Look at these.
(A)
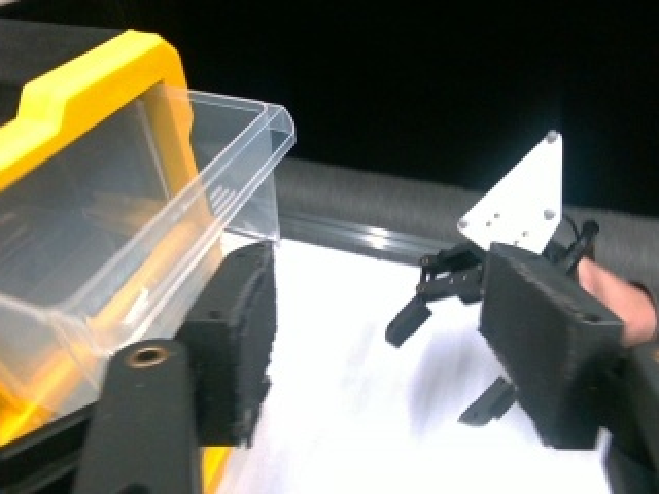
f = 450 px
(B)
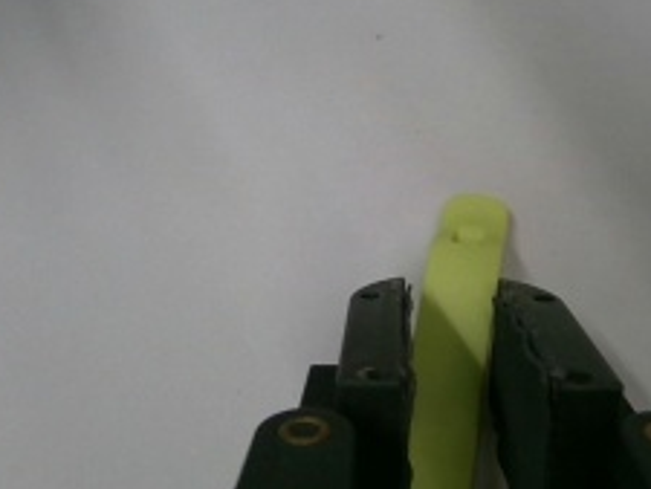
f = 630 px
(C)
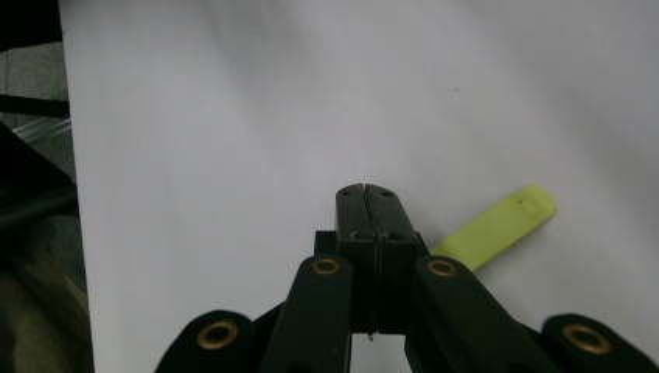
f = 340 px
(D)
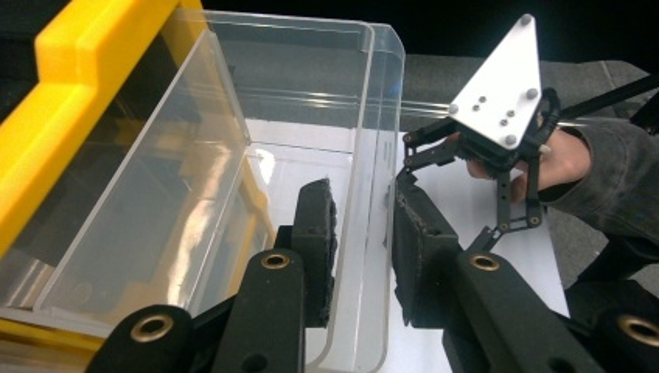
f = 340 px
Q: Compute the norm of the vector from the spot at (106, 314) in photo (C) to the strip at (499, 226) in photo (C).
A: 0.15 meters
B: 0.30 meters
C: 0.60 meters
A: A
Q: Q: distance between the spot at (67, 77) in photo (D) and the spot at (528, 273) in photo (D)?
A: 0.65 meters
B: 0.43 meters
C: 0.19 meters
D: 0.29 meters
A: B
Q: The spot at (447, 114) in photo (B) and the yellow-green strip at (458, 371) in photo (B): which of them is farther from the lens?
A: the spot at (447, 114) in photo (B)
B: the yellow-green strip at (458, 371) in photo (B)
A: A
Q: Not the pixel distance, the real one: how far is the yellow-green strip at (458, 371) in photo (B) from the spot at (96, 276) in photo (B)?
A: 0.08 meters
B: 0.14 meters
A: A
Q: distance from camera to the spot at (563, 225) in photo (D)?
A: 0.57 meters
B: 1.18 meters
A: B
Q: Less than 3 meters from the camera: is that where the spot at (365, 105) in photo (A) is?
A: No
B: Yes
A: B
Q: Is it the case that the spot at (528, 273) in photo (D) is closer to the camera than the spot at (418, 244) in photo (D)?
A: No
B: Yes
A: A
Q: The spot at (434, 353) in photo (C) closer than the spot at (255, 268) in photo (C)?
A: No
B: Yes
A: B
